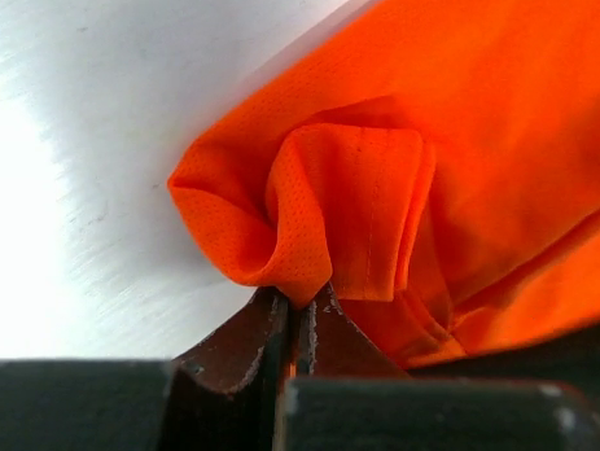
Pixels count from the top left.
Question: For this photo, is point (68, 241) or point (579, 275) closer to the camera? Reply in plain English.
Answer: Point (68, 241) is in front.

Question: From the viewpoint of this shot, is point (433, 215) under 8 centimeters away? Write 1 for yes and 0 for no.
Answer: 0

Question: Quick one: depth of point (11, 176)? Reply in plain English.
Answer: 11.5 centimeters, roughly.

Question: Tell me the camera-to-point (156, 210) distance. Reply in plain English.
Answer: Depth: 13.2 centimeters.

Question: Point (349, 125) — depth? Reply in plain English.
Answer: Its depth is about 13.0 centimeters.

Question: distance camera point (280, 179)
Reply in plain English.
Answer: Depth: 12.5 centimeters.

